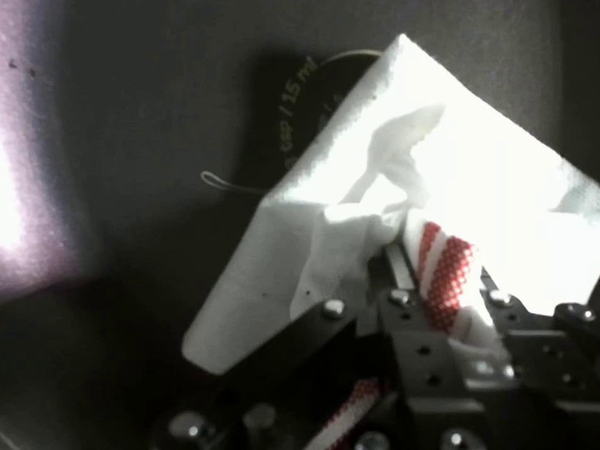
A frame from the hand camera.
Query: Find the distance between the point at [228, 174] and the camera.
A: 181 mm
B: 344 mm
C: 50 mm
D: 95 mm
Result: A
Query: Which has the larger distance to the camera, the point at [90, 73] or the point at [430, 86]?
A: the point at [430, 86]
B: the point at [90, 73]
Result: B
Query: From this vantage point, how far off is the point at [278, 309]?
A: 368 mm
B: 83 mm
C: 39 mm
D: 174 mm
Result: D
